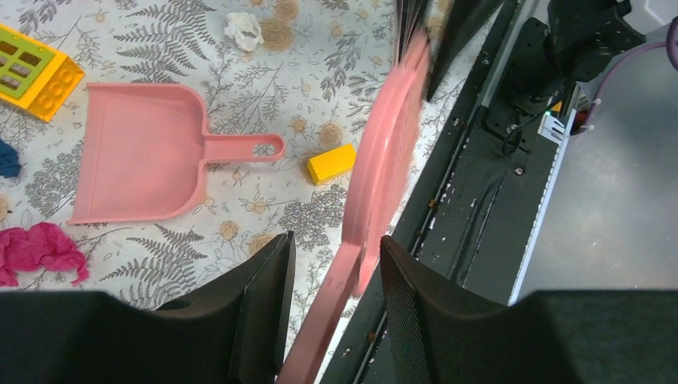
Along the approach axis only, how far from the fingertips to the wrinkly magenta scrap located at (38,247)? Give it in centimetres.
approx. 7.7cm
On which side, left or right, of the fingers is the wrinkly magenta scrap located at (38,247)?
left
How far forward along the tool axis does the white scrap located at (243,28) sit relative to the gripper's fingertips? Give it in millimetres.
approx. 320mm
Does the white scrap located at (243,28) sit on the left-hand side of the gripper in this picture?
yes
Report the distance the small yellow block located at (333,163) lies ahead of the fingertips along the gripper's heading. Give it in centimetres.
approx. 17.8cm
